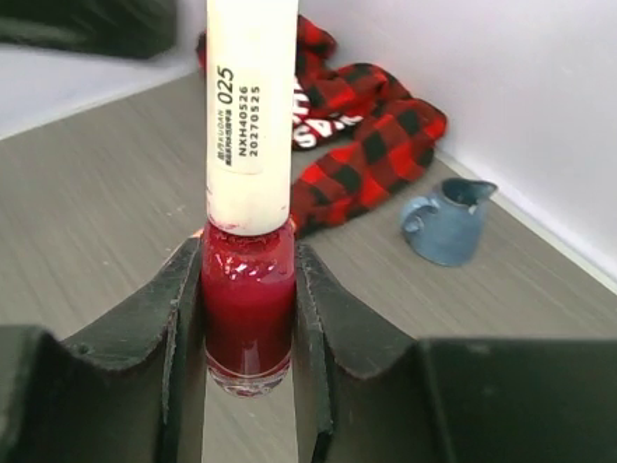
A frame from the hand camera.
**Is the surface at (114,93) nearer than 47 inches to the camera or not? (Y/N)**
Y

**State how much farther from the camera the surface at (279,294) is than the surface at (220,44). A rough figure will do. Answer in a sentence.**
From the viewpoint, the surface at (279,294) is farther than the surface at (220,44) by approximately 1 inch.

**which of the surface at (609,452) and the surface at (139,112) does the camera see from farther away
Answer in a sentence.**
Out of the surface at (609,452) and the surface at (139,112), the one further from the camera is the surface at (139,112).

